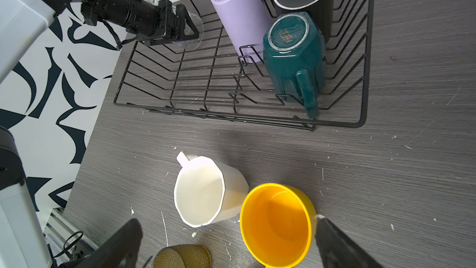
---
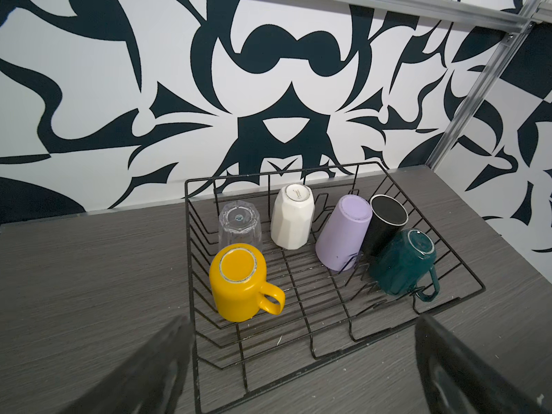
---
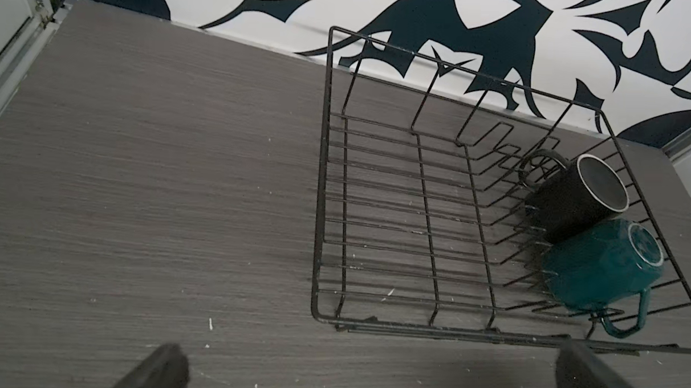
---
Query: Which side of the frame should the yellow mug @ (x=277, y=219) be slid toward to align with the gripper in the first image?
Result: Left
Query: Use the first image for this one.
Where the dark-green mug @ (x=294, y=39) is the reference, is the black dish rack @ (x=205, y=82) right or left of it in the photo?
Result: Left
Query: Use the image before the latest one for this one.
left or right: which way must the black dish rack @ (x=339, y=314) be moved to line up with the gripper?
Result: Left
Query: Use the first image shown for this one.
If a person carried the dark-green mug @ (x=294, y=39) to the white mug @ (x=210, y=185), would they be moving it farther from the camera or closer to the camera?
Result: Farther
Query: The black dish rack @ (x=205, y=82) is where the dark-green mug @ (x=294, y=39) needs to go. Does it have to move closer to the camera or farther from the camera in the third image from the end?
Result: Farther
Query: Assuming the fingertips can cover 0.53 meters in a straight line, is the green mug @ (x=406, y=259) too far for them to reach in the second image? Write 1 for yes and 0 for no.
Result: 0
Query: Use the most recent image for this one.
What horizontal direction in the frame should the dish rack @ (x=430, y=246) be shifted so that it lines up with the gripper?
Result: Left
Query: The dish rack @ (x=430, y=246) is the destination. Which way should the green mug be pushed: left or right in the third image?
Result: Left
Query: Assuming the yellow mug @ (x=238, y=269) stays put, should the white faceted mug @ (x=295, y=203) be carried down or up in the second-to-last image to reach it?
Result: Down
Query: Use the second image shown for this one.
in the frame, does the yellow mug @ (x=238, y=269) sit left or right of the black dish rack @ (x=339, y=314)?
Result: Left
